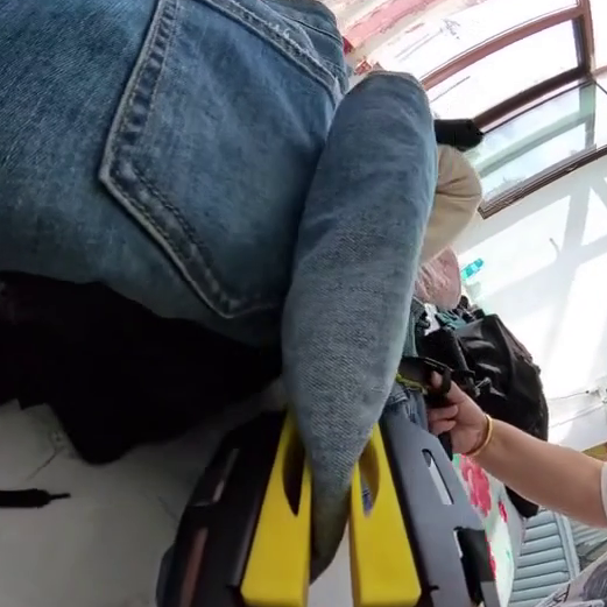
Distance, the spot at (564,378) to the spot at (407,526)? (in feet) Tell me briefly. -> About 8.8 feet.
The spot at (216,558) is how far from the camera? (in feet) Tell me briefly. -> Looks like 0.2 feet.
From where this photo was taken, how far away is the spot at (500,303)? (in feet) Tell me briefly. -> The camera is 7.6 feet from the spot at (500,303).
Along the viewing direction, how far away is the spot at (501,182)? (in feet) Tell me briefly. -> 8.0 feet, roughly.
camera to the spot at (564,378) distance pls
(in feet) Tell me briefly. -> The camera is 6.2 feet from the spot at (564,378).
What distance separates the spot at (248,562) from the camera? (in feet) Tell me briefly. -> Approximately 0.2 feet.
What's the length of the vector from the spot at (492,252) to the spot at (248,562)? (in feet) Tell me briefly. -> I'd say 9.4 feet.
Which one is deeper in the image, the spot at (407,526) or the spot at (492,252)? Tell me briefly. -> The spot at (492,252) is the farther one.
